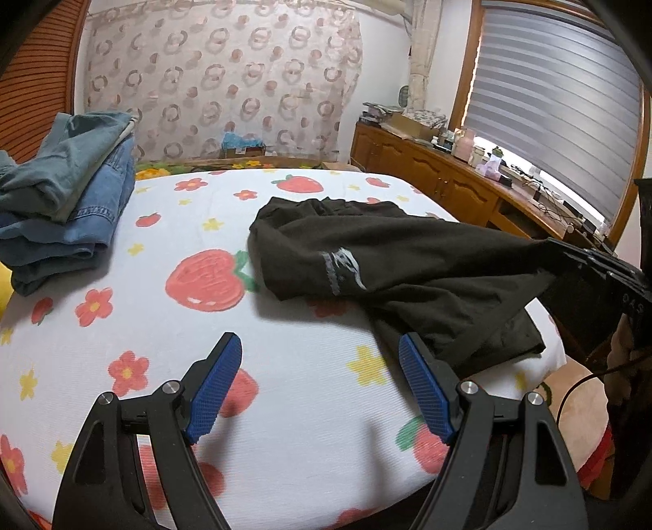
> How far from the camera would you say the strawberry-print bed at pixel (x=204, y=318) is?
About 16.8 cm
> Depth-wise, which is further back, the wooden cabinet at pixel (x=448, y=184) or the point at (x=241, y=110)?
The point at (x=241, y=110)
